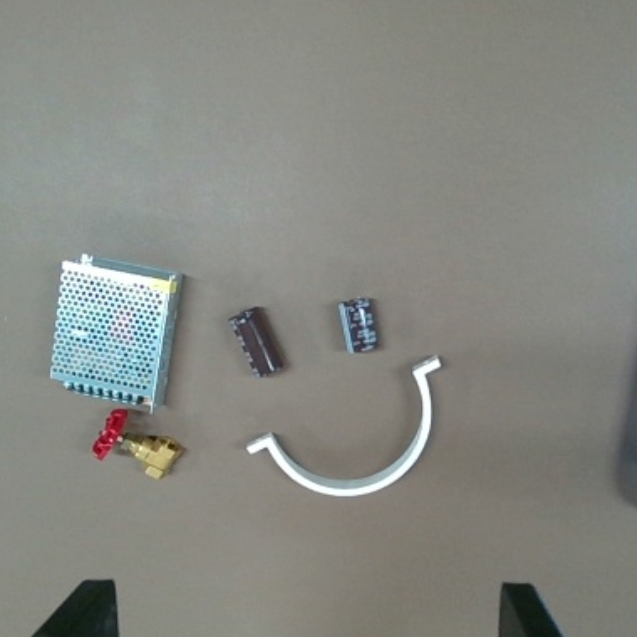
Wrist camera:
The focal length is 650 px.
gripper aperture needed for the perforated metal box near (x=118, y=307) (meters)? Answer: 0.107 m
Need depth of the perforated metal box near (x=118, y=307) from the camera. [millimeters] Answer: 584 mm
